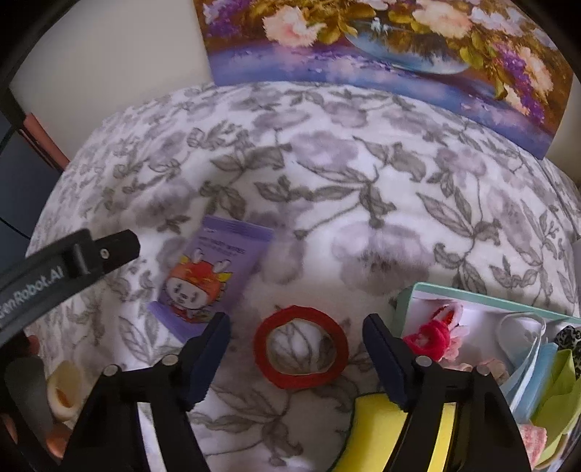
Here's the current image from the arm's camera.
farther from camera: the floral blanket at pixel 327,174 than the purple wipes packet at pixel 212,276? Yes
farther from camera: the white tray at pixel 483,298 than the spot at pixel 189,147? No
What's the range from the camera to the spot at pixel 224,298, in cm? 13.7 cm
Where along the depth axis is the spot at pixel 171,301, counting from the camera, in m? 0.128 m
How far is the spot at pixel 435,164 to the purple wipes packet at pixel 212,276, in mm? 224 mm
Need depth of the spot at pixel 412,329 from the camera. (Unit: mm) 131 mm
